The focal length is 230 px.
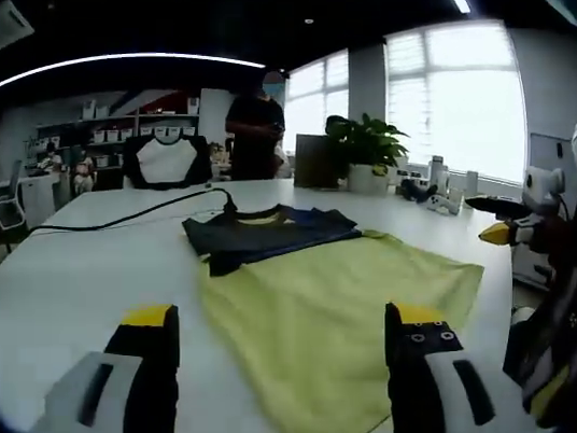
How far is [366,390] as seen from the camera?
112mm

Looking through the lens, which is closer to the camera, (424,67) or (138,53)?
(424,67)

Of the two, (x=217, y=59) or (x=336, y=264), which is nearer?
(x=336, y=264)

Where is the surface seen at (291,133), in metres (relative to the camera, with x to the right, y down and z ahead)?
(0.055, -1.602, 4.159)

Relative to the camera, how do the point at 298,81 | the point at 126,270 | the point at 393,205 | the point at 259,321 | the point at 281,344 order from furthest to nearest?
the point at 298,81 → the point at 393,205 → the point at 126,270 → the point at 259,321 → the point at 281,344

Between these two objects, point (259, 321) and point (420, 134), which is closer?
point (259, 321)

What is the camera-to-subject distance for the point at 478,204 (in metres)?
0.311

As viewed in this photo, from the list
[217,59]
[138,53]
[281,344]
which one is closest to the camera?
[281,344]

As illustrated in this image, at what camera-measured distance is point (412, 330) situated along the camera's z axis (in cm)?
8.0

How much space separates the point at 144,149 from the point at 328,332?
1.143 meters

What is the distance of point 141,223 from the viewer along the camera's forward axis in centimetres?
41.5

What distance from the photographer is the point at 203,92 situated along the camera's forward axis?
4.424 metres

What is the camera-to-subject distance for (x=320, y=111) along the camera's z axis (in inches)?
135.66

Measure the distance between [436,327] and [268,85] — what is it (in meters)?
1.942

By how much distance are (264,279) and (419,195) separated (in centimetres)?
87.1

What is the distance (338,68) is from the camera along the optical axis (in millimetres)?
2918

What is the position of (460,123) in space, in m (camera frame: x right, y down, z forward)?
(1.781, -0.930, 1.687)

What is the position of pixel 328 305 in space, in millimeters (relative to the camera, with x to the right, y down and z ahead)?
(39, 86, 205)

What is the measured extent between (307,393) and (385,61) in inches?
125.55

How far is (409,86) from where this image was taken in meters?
2.073

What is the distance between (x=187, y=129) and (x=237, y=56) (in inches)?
77.06

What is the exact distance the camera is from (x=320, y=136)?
3.349ft

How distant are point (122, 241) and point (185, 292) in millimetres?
204
